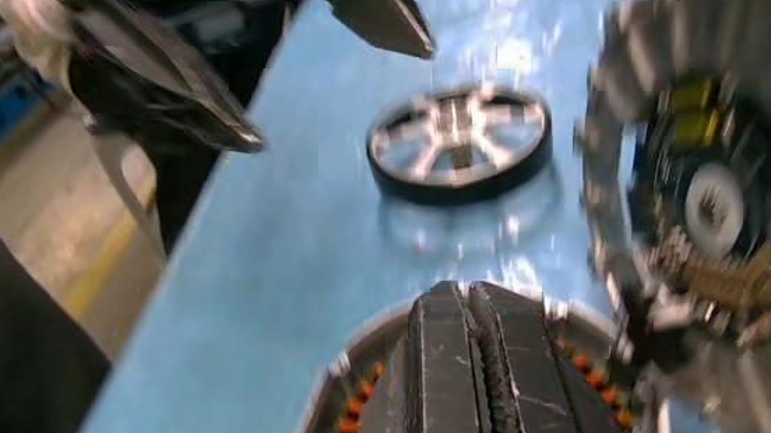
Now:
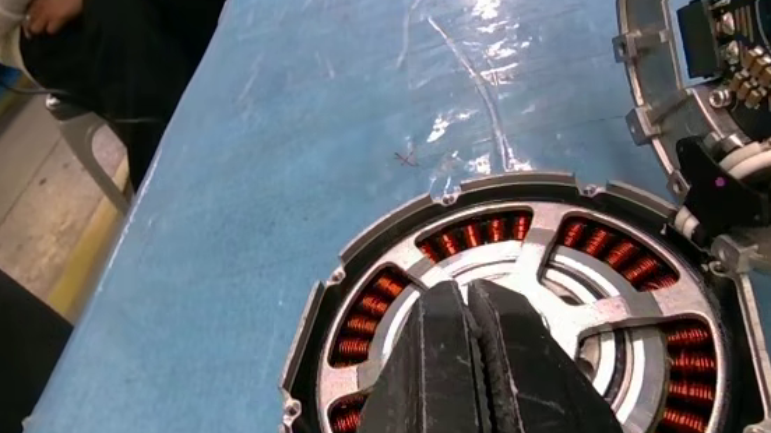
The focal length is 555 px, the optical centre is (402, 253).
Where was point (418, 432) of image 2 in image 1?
on the gripper
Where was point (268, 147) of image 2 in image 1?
[298, 223]
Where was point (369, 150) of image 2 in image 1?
[386, 238]
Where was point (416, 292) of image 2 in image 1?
hidden
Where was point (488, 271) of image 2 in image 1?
hidden
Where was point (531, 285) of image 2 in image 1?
hidden
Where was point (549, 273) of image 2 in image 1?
hidden
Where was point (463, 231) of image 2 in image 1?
hidden
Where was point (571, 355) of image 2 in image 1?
out of view
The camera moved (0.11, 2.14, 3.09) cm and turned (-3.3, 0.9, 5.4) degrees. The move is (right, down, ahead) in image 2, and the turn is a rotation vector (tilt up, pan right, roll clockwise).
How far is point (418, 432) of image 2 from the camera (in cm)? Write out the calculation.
Same point in image 1: it moves with the camera, so can't triangulate
Estimated depth ≈ 6.3 cm
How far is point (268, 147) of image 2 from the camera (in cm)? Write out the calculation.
Same point in image 1: (298, 223)
Lens distortion: small
With the camera's turn undone = (298, 223) rotated by (3.3, -0.9, -5.4) degrees = (285, 201)
Disparity in y = 201 - 147 = 54 px
Pixels from centre = 201 - 253 = -52 px
Depth = (focal length * move down - pixels from centre * move ahead) / disparity = (555 * 2.14 - (-52) * 3.09) / 54 = (1187.7 - (-160.68)) / 54 = 1348.38 / 54 = 25.0 cm
